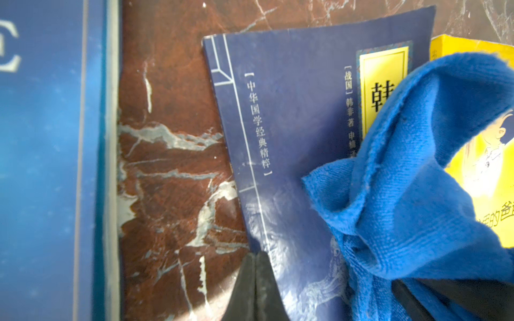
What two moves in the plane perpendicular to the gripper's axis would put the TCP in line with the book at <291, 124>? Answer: Move 0.020 m right and 0.058 m up.
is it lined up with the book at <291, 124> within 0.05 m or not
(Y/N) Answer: N
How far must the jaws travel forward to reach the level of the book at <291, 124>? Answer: Around 0.038 m forward.
